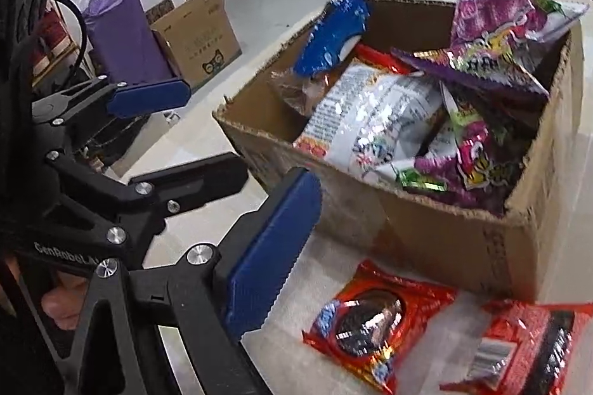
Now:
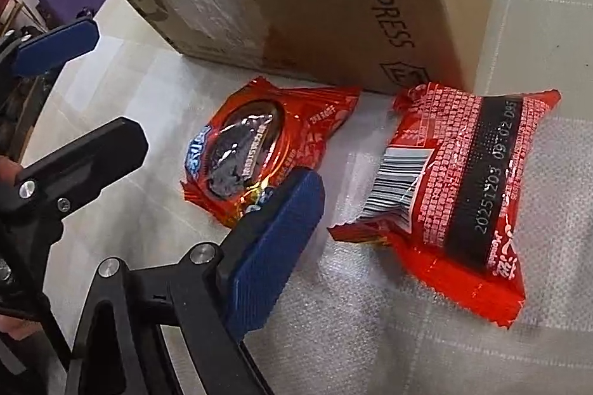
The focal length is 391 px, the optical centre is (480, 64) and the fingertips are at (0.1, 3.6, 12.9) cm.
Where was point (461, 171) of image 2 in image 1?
[533, 358]
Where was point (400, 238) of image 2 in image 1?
[487, 392]
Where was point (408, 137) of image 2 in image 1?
[499, 334]
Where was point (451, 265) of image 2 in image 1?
out of view
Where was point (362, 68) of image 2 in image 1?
[464, 280]
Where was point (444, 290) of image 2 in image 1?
out of view
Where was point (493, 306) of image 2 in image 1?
out of view
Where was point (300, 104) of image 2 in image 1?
[416, 298]
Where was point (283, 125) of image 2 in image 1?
[404, 312]
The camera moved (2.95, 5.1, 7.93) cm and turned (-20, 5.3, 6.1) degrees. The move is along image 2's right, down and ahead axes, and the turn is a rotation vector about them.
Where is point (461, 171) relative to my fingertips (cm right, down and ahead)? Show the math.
In image 1: (533, 358)
Lens distortion: too large to triangulate
Estimated depth ~ 12.2 cm
Right of the camera = (x - centre x) * depth / focal length = (461 - 480) * 12.2 / 391 = -0.6 cm
Down from the camera = (y - centre y) * depth / focal length = (171 - 64) * 12.2 / 391 = 3.3 cm
From the fingertips = (right, down, depth) - fingertips = (-0.6, 3.3, 12.2) - (0.1, 3.6, 12.9) = (-0.7, -0.3, -0.7) cm
Between the fingers? yes
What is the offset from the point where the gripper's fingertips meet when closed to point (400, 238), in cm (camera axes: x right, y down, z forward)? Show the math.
In image 1: (487, 392)
Lens distortion: too large to triangulate
Estimated depth ~ 11.9 cm
Right of the camera ~ -2.7 cm
Down from the camera ~ 5.8 cm
From the fingertips = (right, down, depth) - fingertips = (-2.7, 5.8, 11.9) - (0.1, 3.6, 12.9) = (-2.8, 2.2, -1.0) cm
Between the fingers? no
